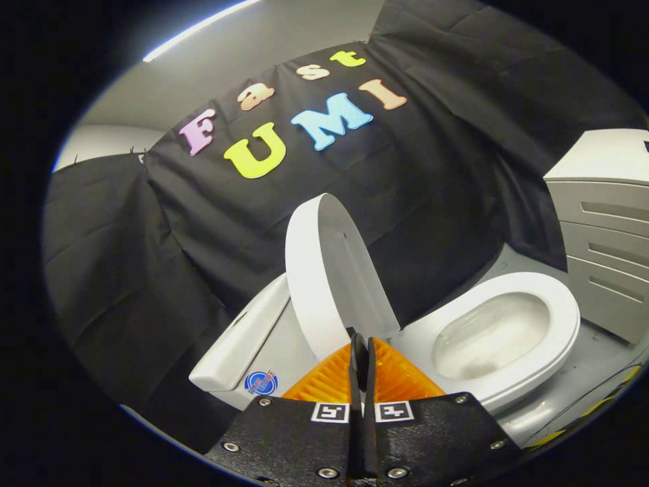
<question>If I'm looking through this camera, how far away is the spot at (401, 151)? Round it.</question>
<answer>97cm.</answer>
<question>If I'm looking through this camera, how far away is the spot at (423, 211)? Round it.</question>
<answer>99cm.</answer>
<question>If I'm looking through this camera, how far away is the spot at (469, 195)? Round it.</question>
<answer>97cm.</answer>
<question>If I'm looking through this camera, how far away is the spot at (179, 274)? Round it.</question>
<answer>93cm.</answer>
